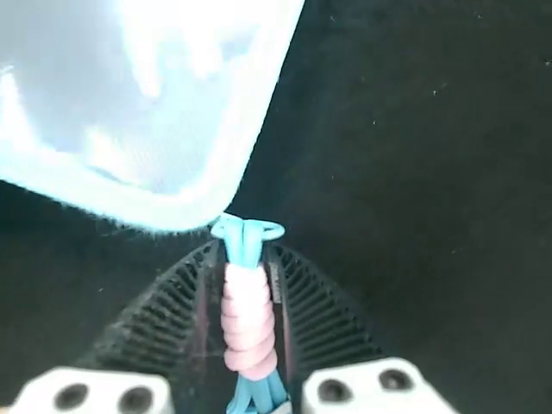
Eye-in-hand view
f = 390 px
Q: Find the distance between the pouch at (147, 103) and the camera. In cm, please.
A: It's roughly 17.0 cm from the lens.
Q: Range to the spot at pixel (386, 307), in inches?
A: That's 8.1 in.
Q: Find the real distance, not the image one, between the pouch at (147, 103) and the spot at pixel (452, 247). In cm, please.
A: It comes to 17.0 cm.
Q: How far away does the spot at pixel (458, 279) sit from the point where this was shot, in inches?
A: Maybe 8.4 in.
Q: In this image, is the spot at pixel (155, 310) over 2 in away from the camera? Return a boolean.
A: true
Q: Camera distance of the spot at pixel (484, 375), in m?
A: 0.222 m from the camera.
